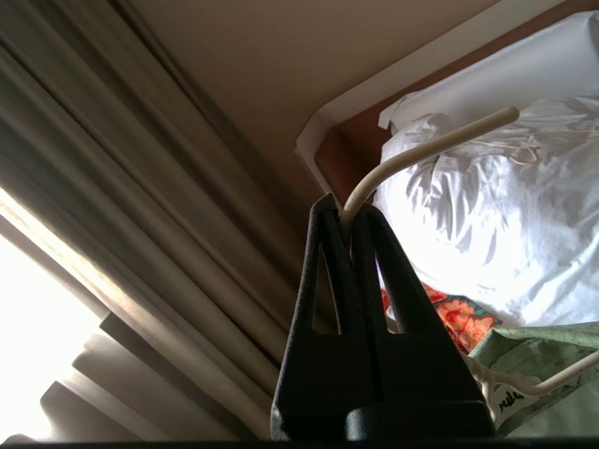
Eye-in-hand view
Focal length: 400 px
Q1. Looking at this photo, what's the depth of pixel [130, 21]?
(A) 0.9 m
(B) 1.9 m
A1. B

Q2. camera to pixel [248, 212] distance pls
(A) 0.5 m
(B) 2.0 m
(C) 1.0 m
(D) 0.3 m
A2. B

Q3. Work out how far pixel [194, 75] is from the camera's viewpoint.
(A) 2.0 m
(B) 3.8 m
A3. A

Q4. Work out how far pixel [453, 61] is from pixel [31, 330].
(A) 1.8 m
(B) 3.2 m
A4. A

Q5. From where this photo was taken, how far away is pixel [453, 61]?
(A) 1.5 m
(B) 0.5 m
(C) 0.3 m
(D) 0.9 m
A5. A

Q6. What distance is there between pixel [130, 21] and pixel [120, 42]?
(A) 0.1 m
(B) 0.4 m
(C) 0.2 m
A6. C

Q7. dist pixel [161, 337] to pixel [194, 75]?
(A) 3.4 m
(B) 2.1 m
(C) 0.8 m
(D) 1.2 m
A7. D

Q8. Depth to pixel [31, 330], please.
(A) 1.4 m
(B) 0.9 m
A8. A

